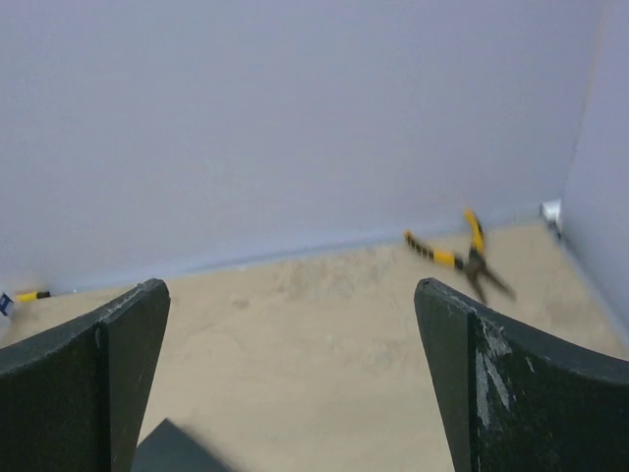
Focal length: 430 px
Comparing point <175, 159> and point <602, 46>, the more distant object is point <175, 159>.
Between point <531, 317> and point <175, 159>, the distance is 17.7 in.
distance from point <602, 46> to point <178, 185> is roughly 19.7 in
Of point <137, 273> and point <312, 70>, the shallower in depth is point <312, 70>.
